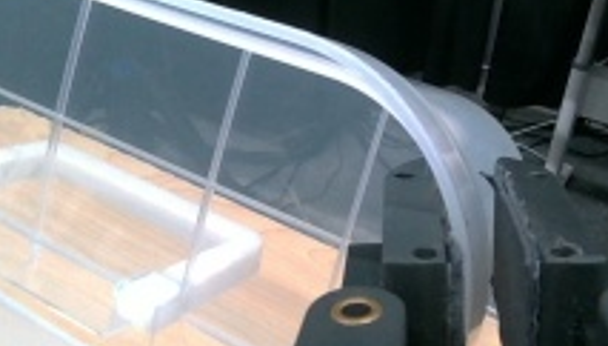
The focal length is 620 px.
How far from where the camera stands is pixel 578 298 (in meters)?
0.07

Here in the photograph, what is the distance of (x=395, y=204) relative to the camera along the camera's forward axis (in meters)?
0.09

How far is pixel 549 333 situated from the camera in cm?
7.4

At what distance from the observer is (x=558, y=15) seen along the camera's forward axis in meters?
1.79

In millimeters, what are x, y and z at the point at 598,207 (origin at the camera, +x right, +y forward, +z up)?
(795, 1574, -94)

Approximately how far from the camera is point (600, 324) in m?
0.07

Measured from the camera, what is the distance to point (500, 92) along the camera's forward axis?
2.01 meters

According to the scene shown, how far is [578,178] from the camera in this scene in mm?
1683

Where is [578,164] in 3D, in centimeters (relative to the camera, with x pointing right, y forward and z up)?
(81.3, 173.9, 2.5)

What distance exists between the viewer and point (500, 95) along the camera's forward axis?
79.12 inches

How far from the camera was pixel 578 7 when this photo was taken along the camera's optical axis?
174.8 centimetres
